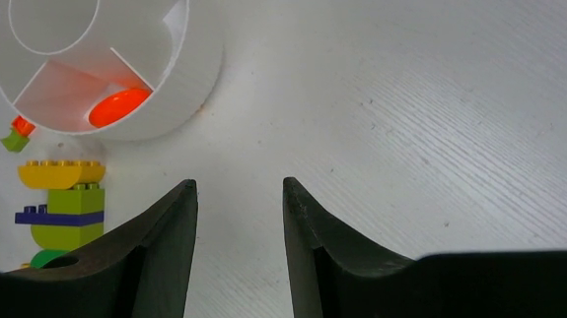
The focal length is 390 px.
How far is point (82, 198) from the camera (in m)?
0.31
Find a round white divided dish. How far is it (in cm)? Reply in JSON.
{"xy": [101, 13], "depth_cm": 21.7}
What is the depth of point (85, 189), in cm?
32.0
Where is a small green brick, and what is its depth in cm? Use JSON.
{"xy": [86, 198], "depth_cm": 31.4}
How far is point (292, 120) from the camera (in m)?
0.30
